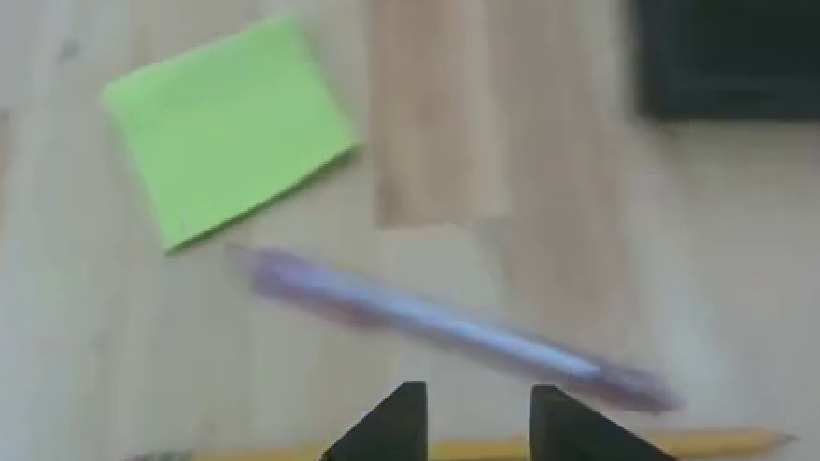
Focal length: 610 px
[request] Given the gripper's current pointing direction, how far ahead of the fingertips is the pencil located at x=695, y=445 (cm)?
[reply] Approx. 5.1 cm.
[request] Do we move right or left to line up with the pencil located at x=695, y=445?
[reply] right
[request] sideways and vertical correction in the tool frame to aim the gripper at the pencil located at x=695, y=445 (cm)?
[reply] 6.6 cm to the right, then 4.2 cm down.
